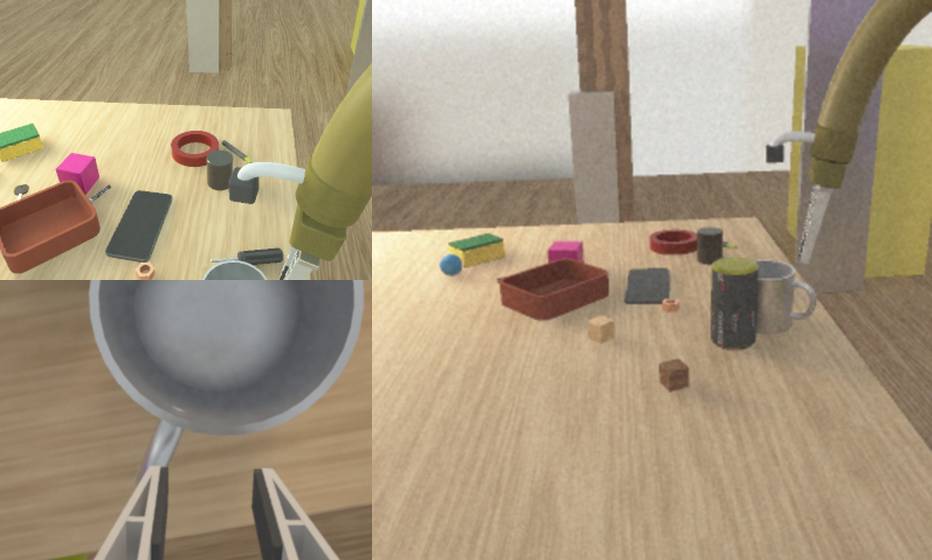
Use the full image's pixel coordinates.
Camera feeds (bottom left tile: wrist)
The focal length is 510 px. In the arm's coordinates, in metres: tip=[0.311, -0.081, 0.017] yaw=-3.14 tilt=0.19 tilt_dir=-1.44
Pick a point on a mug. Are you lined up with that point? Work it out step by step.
Mug: pixel (224, 301)
Going straight down, the gripper lands at: (207, 418)
Gap right in the image ≈ 0.007 m
Gap up in the image ≈ 0.058 m
Image right, in the arm's axes = (cos(yaw), sin(yaw)) = (cos(-3.14), sin(-3.14)) = (-1.000, -0.002)
Image up, in the arm's axes = (-sin(yaw), cos(yaw)) = (0.002, -1.000)
Move = gap right × image right + gap up × image up = 0.007 × (-1.000, -0.002) + 0.058 × (0.002, -1.000) = (-0.007, -0.058) m
New position = tip + move = (0.311, -0.081) + (-0.007, -0.058) = (0.304, -0.139) m
Distance to move = √((-0.007)² + (-0.058)²) = 0.058 m
Lined up (within 0.02 m)? 0.058 ≥ 0.02, so no
